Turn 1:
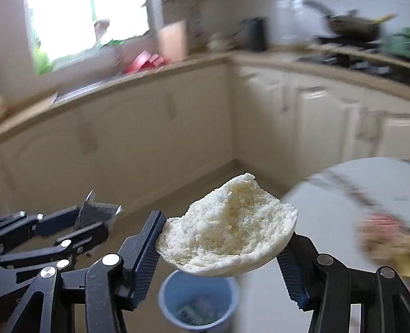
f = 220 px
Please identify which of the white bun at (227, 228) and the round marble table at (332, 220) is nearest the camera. the white bun
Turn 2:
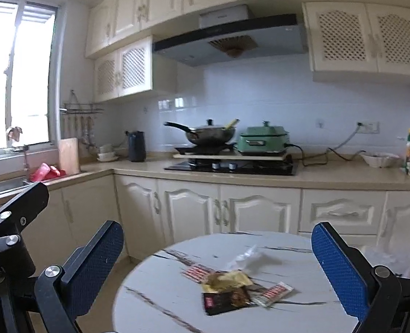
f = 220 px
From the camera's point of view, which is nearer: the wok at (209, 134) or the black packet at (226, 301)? the black packet
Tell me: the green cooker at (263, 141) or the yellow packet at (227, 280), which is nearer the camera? the yellow packet
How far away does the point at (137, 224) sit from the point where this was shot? 1437 millimetres
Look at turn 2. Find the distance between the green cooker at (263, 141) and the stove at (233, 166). 217 millimetres
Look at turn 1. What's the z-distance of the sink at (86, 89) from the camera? 857 millimetres
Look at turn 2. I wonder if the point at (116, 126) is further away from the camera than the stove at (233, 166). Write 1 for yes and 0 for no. 1
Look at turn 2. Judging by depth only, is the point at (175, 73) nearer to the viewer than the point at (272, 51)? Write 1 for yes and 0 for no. 0
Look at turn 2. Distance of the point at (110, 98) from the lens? 1729 millimetres
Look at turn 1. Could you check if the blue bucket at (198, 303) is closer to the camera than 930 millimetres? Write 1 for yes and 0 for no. 1
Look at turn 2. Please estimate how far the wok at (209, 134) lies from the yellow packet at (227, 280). 932 millimetres
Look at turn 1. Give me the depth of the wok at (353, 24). 646 millimetres
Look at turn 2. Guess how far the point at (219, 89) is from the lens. 1586 millimetres
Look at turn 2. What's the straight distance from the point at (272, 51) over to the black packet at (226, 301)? 1386 millimetres
